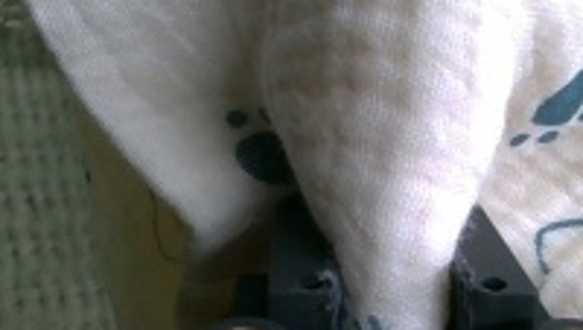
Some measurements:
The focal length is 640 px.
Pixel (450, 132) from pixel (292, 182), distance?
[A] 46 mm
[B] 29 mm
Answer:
B
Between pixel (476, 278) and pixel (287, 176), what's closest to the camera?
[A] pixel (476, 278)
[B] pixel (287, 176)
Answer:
A
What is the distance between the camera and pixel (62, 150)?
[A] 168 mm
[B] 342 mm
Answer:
B
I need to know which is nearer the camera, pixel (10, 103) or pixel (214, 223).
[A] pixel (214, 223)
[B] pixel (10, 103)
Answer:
A
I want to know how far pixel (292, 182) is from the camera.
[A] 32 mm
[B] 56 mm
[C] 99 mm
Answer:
C
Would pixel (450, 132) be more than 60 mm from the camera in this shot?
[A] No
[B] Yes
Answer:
B
